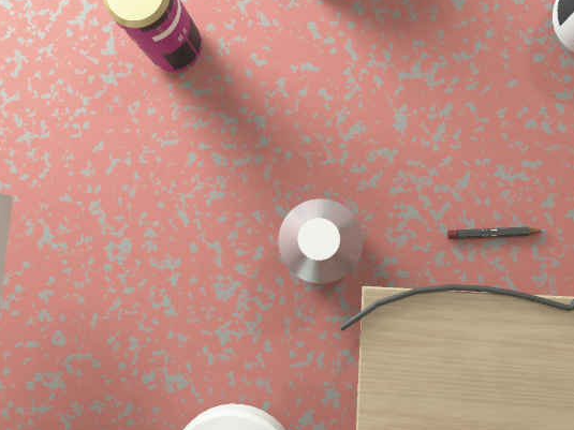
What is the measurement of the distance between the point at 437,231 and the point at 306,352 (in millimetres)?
164

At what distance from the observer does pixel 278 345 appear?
2.097ft

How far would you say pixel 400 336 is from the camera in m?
0.440

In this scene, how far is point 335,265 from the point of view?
519 mm

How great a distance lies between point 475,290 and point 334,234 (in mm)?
108

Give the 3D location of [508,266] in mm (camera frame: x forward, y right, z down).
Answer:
(629, 201, 47)

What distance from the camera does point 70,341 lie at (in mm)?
654

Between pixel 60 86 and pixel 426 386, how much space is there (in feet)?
1.481

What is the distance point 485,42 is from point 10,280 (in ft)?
1.645

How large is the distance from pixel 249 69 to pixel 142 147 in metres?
0.126

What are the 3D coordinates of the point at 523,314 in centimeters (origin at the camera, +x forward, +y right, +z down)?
(43.5, 14.9, 6.3)

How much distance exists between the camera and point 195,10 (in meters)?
0.667

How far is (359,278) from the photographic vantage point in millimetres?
638

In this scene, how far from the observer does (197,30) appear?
0.645 m

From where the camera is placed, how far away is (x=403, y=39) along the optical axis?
0.650m

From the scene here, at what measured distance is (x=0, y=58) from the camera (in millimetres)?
678

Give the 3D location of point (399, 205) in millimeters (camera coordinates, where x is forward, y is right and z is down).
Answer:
(640, 104, -9)
